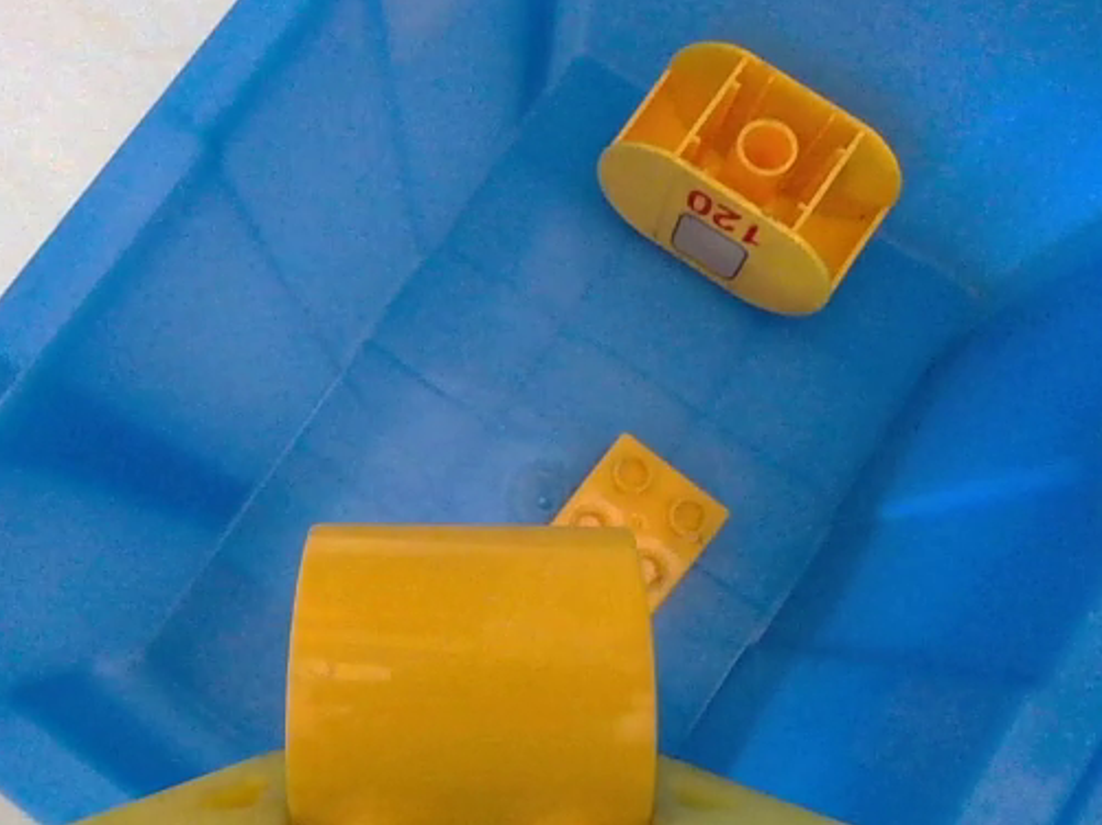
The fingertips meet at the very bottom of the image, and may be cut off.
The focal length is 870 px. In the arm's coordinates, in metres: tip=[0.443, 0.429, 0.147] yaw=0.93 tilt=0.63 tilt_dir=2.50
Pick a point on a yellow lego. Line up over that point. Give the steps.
Yellow lego: at (633, 492)
Going straight down, the gripper lands at: (469, 795)
Offset right in the picture ≈ 0.038 m
Offset up in the picture ≈ 0.049 m
Picture right, in the arm's axes = (cos(yaw), sin(yaw)) = (cos(0.93), sin(0.93)) = (0.598, 0.802)
Picture up, in the arm's axes = (-sin(yaw), cos(yaw)) = (-0.802, 0.598)
Move = offset right × picture right + offset up × picture up = 0.038 × (0.598, 0.802) + 0.049 × (-0.802, 0.598) = (-0.017, 0.060) m
New position = tip + move = (0.443, 0.429) + (-0.017, 0.060) = (0.426, 0.489) m
Distance to move = √((-0.017)² + 0.060²) = 0.062 m
Lined up before the move (within 0.02 m)? 0.062 ≥ 0.02, so no
